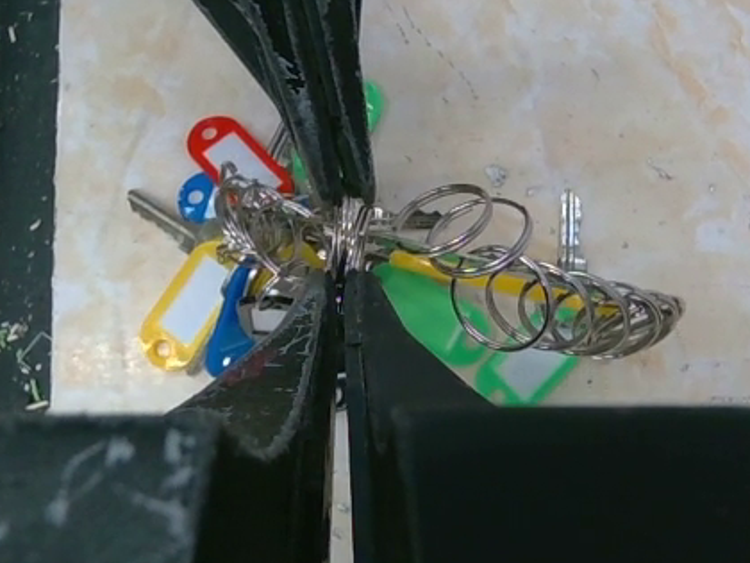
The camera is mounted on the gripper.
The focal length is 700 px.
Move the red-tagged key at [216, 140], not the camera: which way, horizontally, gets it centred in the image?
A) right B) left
A)
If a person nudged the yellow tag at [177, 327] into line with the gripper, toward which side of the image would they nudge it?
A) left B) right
B)
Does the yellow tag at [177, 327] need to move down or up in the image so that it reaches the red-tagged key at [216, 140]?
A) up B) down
A)
